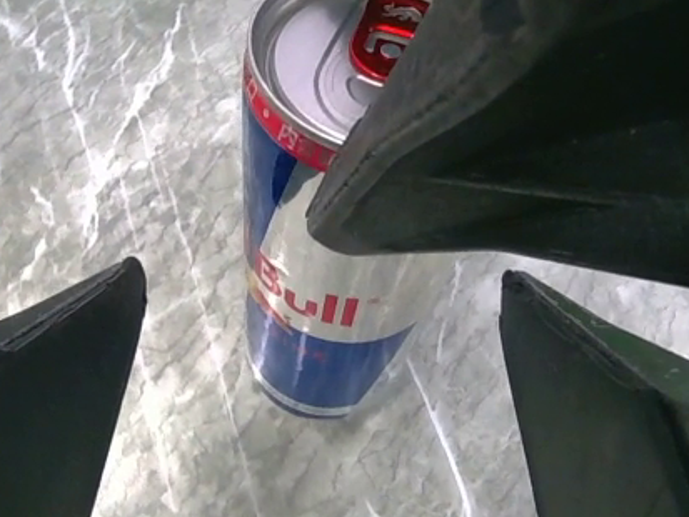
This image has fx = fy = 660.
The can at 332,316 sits 10 mm from the gripper's fingertips.
